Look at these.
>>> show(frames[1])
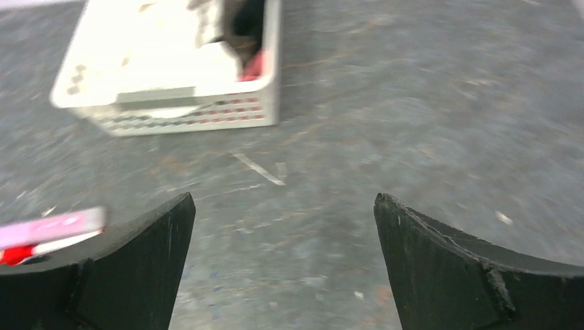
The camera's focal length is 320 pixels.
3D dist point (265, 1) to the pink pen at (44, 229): 31.3 centimeters
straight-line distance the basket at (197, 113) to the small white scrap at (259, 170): 8.4 centimeters
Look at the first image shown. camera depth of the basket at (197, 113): 31.6 centimeters
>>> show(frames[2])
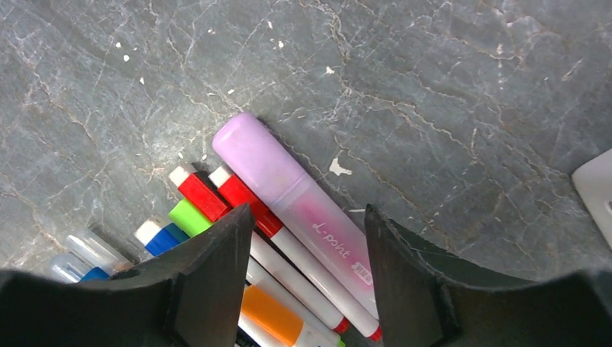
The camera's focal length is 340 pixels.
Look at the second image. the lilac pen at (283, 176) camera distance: 14.9 centimeters
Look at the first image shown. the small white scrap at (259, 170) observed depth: 32.7 centimeters
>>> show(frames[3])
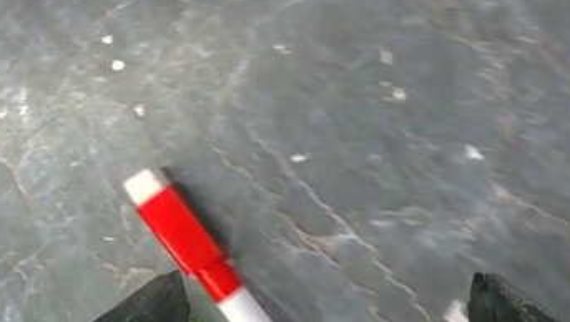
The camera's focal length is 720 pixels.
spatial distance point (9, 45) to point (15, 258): 5.9 centimeters
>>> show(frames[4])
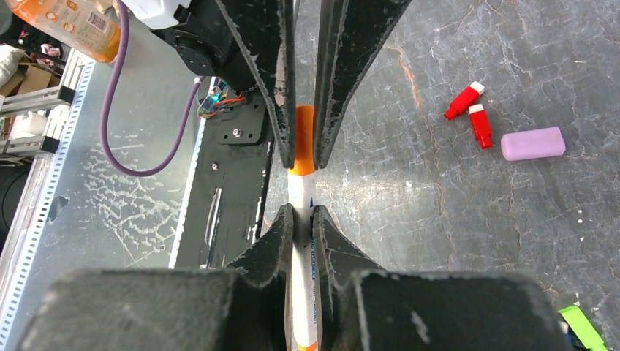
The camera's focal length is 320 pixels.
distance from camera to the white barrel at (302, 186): 14.0 centimeters
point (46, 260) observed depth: 53.6 centimeters
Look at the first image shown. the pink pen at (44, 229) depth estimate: 31.1 centimeters
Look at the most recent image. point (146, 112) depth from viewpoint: 51.8 centimeters
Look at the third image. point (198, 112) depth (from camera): 20.1 centimeters
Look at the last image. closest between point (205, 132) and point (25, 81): point (205, 132)
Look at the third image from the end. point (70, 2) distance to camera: 16.6 centimeters
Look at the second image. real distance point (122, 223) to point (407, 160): 14.7 centimeters
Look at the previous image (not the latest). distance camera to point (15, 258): 20.4 centimeters
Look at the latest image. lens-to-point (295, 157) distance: 13.6 centimeters
